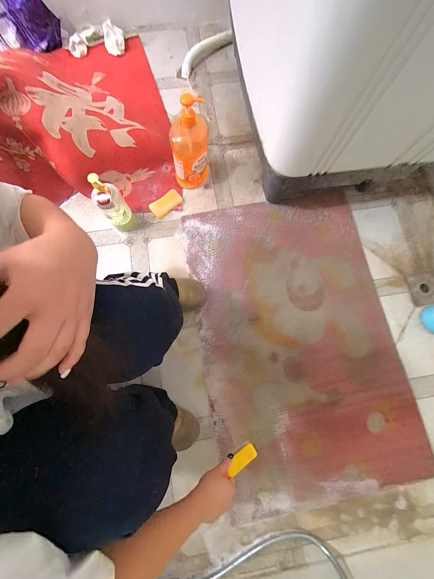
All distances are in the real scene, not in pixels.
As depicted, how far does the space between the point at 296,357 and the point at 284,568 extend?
1.679ft

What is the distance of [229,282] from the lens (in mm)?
720

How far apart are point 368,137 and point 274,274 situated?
0.40 m

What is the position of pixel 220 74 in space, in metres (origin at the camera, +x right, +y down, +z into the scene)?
(0.015, -0.859, 0.912)

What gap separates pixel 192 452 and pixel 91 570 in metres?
0.48

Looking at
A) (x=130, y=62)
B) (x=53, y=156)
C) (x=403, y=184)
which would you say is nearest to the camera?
(x=53, y=156)

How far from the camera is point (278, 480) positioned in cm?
60.8

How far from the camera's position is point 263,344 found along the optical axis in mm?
681

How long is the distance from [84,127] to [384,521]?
1.38m

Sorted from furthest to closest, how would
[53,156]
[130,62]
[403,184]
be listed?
[130,62] → [403,184] → [53,156]

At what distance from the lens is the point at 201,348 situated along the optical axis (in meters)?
0.67

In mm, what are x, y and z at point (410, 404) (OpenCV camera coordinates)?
(555, 330, 654)

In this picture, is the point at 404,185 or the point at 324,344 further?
the point at 404,185

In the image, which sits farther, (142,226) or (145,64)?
(145,64)

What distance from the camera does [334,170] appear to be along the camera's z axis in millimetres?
595

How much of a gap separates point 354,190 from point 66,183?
0.97 meters

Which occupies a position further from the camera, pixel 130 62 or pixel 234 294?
pixel 130 62

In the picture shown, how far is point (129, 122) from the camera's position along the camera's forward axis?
2.510 ft

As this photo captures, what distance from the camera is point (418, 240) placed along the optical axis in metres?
0.78

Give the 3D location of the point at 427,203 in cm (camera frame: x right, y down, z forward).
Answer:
(74.2, -30.3, 80.4)

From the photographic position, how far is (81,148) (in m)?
0.70

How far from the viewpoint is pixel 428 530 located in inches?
23.52

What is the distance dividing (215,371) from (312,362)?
284mm
